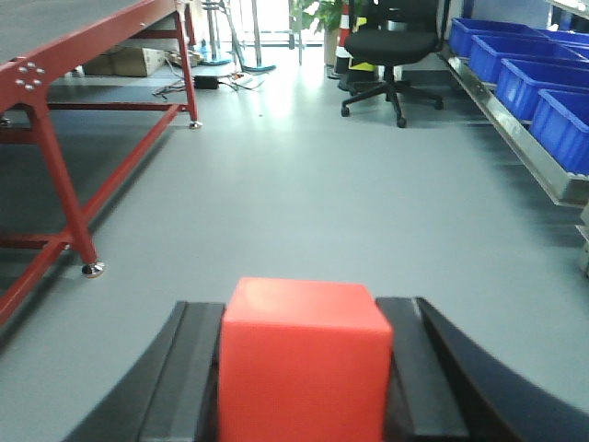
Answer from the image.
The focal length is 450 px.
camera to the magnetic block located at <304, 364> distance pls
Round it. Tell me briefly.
Depth: 0.1 m.
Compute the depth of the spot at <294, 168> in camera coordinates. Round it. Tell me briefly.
Maybe 2.3 m.
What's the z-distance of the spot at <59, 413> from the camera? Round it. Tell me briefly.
Roughly 1.2 m.
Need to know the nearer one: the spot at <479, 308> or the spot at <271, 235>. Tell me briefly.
The spot at <479, 308> is nearer the lens.
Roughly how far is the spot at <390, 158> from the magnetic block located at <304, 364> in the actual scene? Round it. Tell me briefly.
About 2.3 m.
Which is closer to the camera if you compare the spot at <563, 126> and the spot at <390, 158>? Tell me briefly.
The spot at <563, 126> is nearer the lens.
